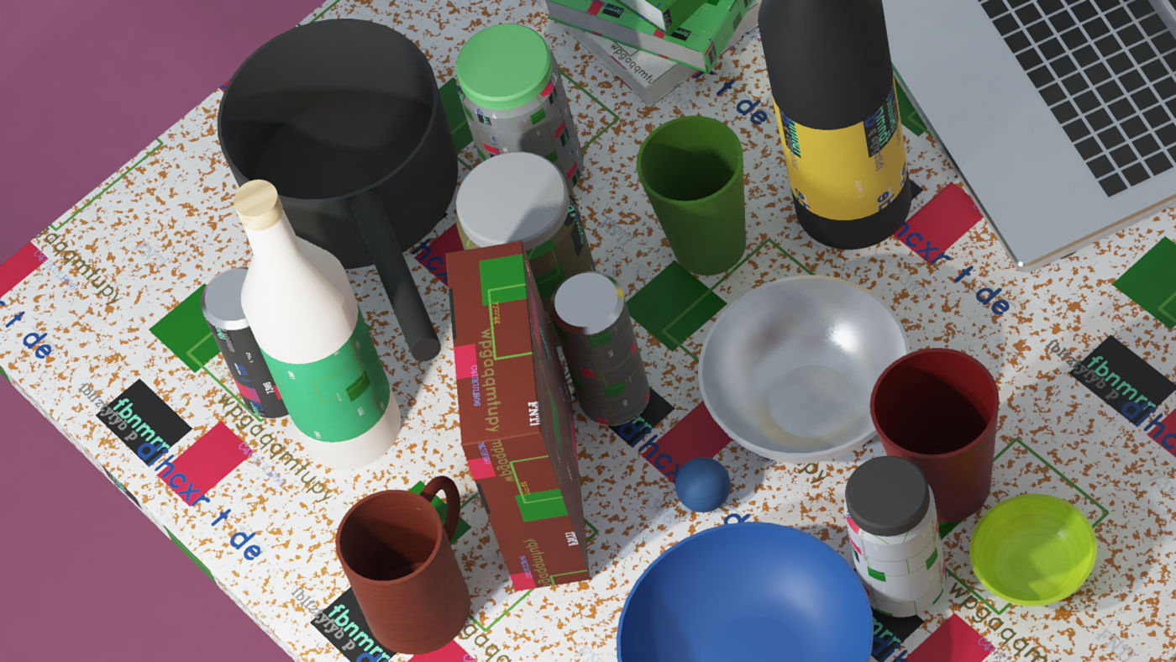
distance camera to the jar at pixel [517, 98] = 2.67 metres
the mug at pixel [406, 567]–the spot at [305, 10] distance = 1.35 metres
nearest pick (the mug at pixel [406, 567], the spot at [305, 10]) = The mug at pixel [406, 567]
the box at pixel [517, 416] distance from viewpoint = 2.44 metres
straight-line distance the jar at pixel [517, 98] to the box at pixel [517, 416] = 0.32 metres
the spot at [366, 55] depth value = 2.82 metres
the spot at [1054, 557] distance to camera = 2.55 metres
